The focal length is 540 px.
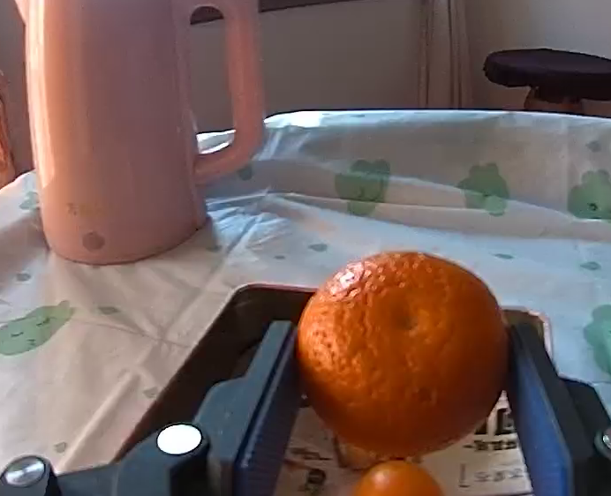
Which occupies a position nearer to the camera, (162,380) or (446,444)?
(446,444)

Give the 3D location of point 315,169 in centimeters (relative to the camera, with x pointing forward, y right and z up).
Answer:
(44.1, 0.8, 6.4)

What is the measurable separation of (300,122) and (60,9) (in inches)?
9.38

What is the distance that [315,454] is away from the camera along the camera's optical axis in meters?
0.22

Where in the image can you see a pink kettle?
(127, 117)

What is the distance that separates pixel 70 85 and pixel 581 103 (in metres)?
2.07

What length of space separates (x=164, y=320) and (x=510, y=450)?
0.683ft

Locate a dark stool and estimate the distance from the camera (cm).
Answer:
[555,78], 179.1 cm

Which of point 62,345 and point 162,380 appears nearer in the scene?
point 162,380

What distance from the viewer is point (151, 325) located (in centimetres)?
31.5

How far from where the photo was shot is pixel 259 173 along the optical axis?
0.46m

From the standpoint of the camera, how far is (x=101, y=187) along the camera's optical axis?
0.37 meters

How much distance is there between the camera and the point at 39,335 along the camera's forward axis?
1.022ft

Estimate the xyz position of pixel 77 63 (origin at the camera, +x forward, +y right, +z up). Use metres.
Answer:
(0.332, -0.161, 0.120)

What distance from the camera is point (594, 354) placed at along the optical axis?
25.3 centimetres

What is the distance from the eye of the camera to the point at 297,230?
1.325ft

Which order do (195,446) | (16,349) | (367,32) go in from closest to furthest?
(195,446) → (16,349) → (367,32)

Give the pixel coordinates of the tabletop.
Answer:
(595, 179)

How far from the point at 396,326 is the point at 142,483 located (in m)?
0.06

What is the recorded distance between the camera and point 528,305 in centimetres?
29.8
